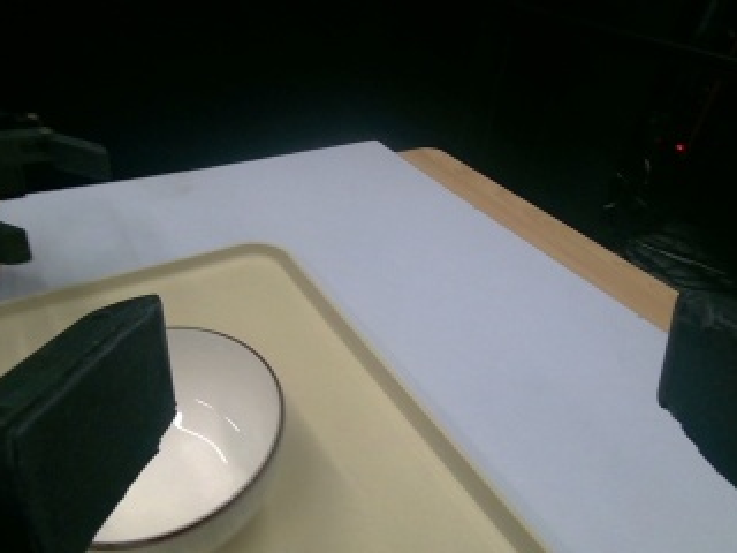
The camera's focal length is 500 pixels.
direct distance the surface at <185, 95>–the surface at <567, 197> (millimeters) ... 1275
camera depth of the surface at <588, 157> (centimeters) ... 157.2
